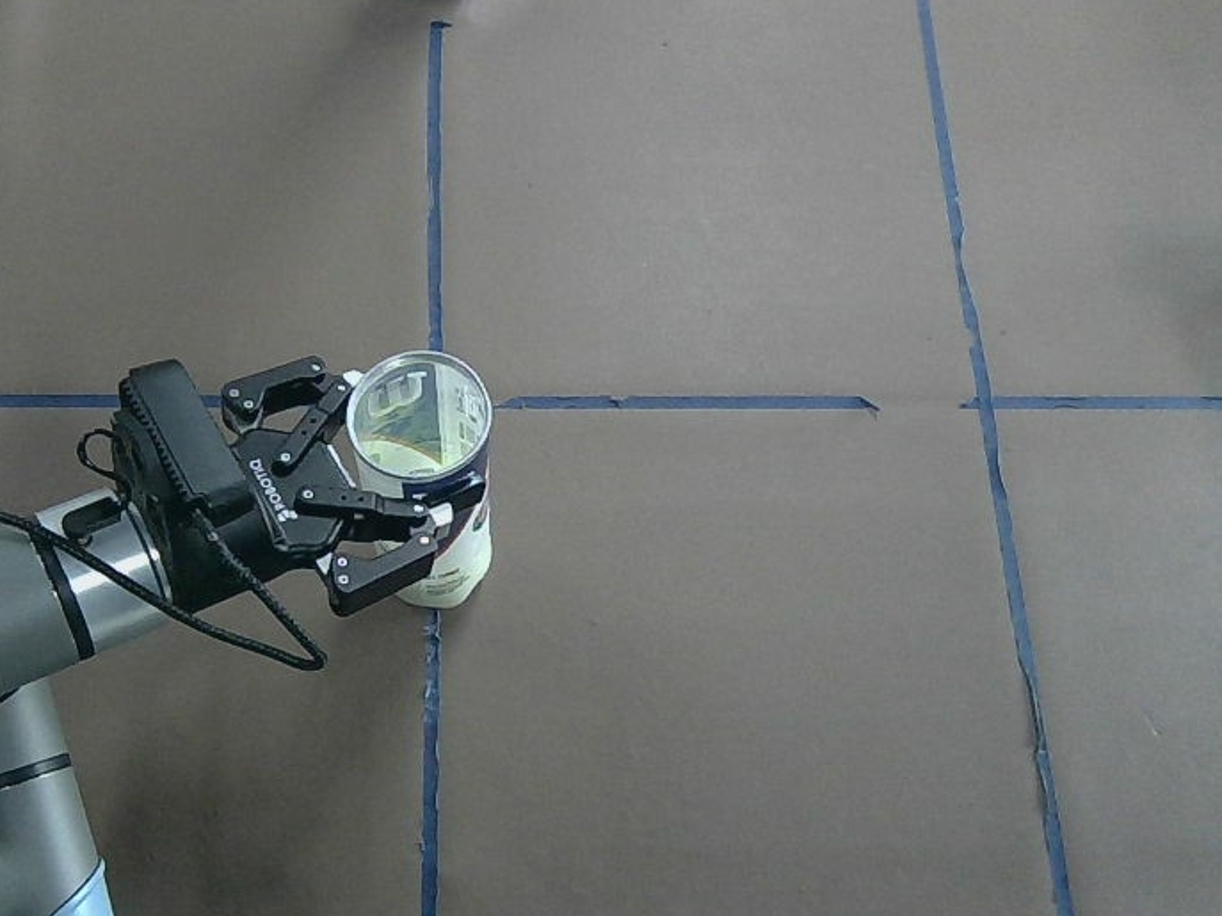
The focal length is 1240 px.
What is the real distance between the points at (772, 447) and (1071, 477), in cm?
21.1
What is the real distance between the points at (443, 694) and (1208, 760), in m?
0.50
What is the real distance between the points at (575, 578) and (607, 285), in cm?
23.5
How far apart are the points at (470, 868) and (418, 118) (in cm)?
58.0
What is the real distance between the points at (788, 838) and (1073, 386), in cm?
39.9
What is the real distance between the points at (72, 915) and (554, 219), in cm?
60.2
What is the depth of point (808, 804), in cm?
79.7
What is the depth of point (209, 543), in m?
0.60
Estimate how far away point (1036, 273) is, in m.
0.94
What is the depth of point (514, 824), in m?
0.79
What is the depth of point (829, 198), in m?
0.97
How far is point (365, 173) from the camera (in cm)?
97.2
